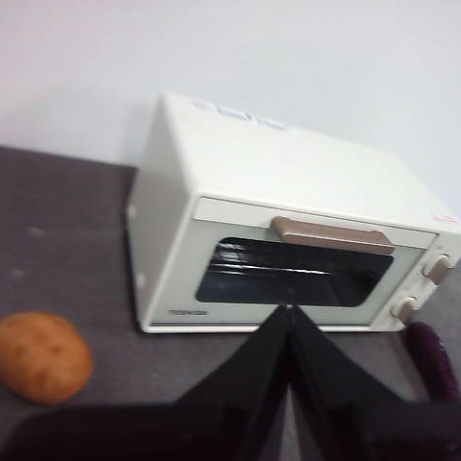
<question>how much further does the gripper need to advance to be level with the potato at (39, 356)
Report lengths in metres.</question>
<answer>0.189 m</answer>
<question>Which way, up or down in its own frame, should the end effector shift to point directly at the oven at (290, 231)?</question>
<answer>Down</answer>
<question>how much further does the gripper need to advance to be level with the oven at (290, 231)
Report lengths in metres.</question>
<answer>0.254 m</answer>
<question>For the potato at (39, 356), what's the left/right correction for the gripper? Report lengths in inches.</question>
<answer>Left 7.9 in</answer>
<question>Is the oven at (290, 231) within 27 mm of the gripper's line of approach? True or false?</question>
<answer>False</answer>
